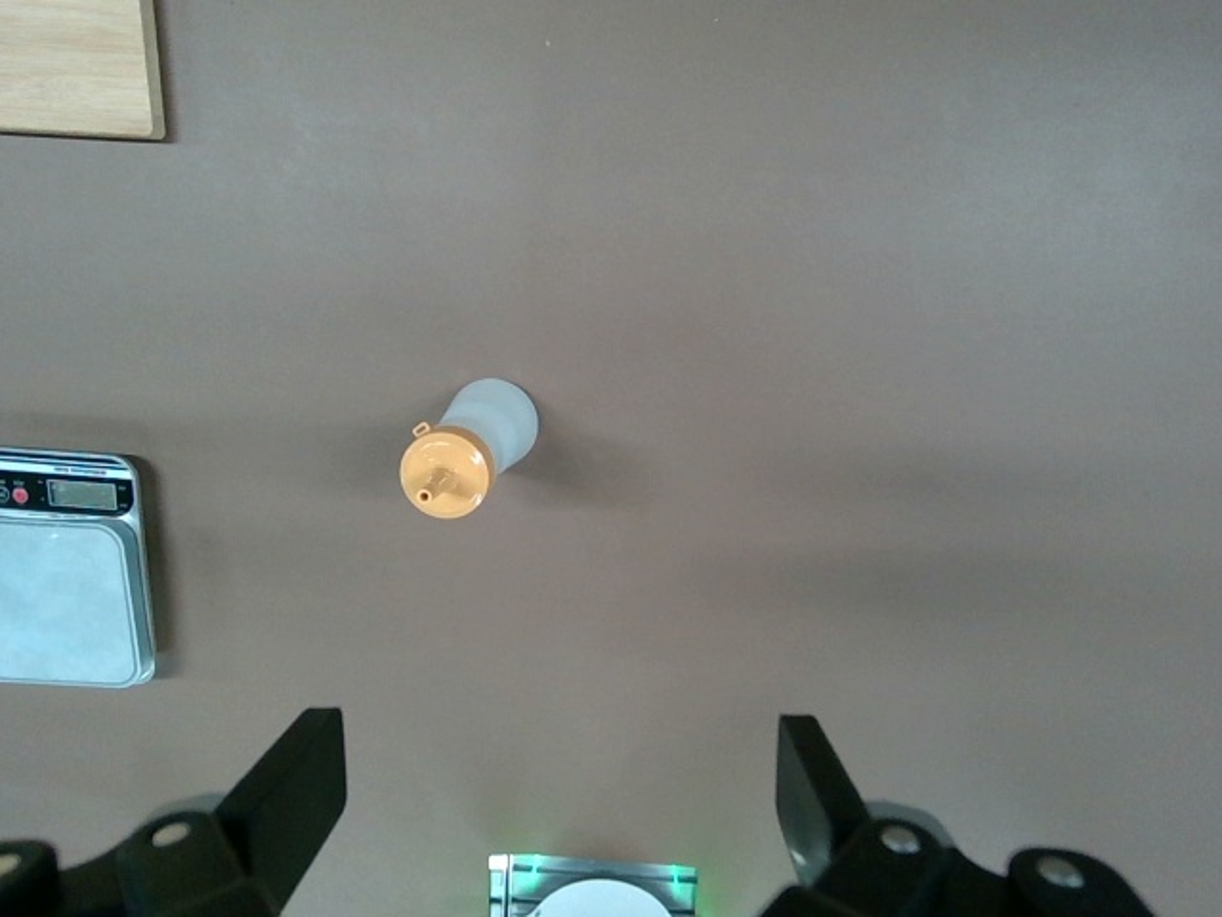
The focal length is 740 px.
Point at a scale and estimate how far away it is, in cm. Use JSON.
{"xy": [73, 568], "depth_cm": 59.0}
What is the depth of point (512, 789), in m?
0.67
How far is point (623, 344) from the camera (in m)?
0.57
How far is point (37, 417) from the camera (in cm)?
59.5
